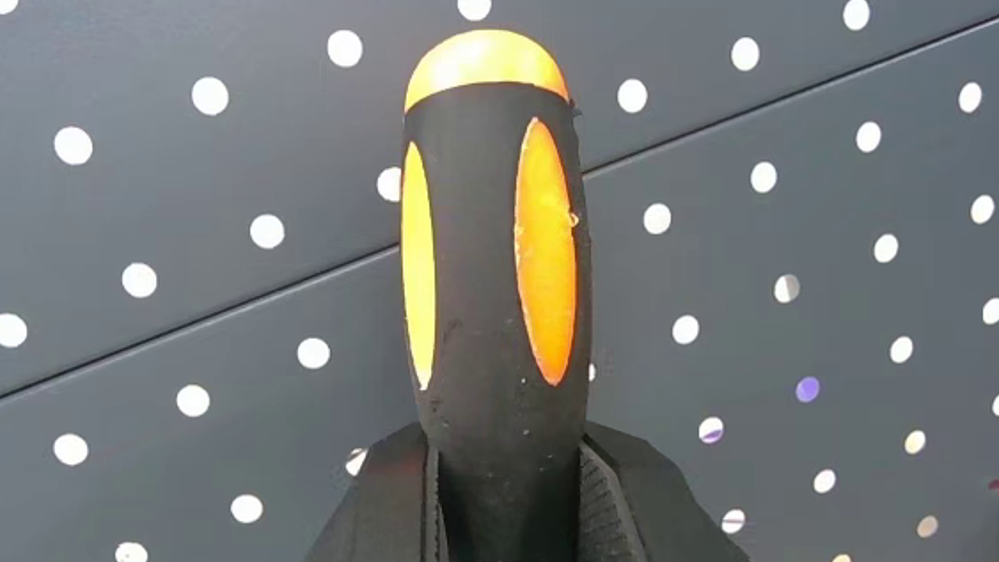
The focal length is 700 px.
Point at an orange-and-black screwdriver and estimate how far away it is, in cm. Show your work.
Location: (488, 305)
Edge pixels: (413, 367), (590, 360)
Apparent size = sqrt((590 - 413)^2 + (367 - 360)^2) = 177 px
Actual size: about 2.1 cm
Distance from the camera = focal length * actual size / apparent size = 700 * 2.1 / 177 = 8.3 cm
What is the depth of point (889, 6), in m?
0.134
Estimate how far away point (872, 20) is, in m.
0.134
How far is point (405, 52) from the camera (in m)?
0.119
